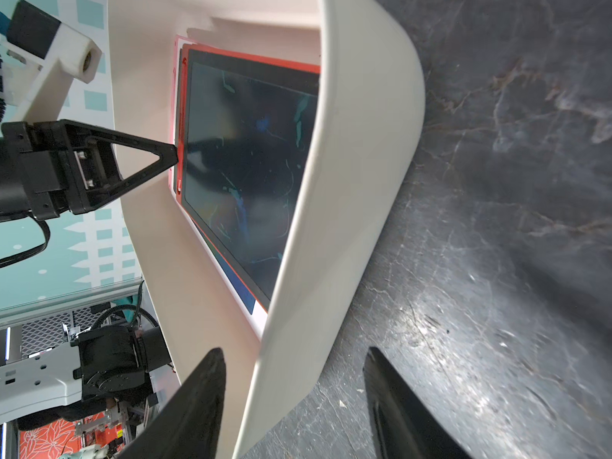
Tell me how far into the scene the spot at (551, 75) sits, measured from the camera. Measure in millimetres. Tell me briefly.

88 mm or so.

What's the distance from my viewpoint to the spot at (540, 139)? Measure in millimetres. Tell me briefly.

It's about 92 mm away.

What's the distance to the spot at (279, 152) from the camera position? Measure in millimetres. Tell me briefly.

Approximately 150 mm.

For this image, determine the depth of the spot at (133, 101). Measure in millimetres. Tell me briefly.

It's 279 mm away.

The spot at (17, 248) is it farther from camera than the spot at (271, 75)? (Y/N)

Y

Is the separation between the spot at (556, 70) and the camera under 40 mm? (Y/N)

N

Can you estimate how far the spot at (556, 70) is from the spot at (540, 139)? Measure in millimetres. Tell me briefly.

It comes to 20 mm.

